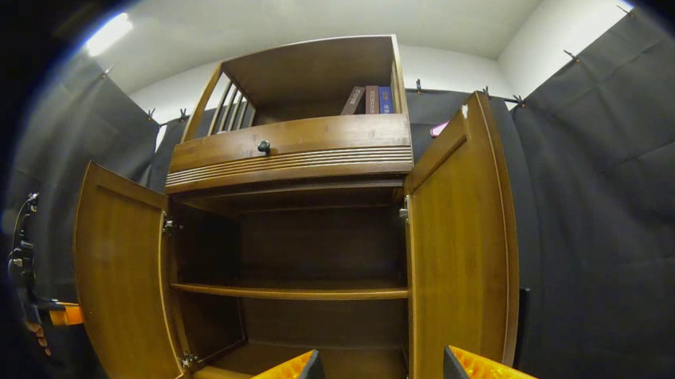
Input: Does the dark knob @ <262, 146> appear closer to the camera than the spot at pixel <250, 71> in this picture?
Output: Yep
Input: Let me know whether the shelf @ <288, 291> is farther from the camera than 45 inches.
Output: Nope
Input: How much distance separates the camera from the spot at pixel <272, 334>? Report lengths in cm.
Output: 76.6 centimetres
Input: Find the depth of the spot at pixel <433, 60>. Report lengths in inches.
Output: 80.3 inches
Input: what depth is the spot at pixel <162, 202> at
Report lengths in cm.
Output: 50.6 centimetres
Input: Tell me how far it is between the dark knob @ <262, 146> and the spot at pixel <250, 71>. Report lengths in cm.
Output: 56.1 centimetres
